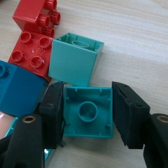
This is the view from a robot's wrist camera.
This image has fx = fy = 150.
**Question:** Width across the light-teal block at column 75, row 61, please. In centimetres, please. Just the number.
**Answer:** 3.1

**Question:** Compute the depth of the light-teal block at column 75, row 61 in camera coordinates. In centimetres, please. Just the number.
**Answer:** 10.2

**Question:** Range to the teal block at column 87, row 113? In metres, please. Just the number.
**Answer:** 0.091

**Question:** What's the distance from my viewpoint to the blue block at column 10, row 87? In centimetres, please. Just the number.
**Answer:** 10.1

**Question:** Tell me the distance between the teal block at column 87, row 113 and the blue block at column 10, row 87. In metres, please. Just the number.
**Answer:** 0.054

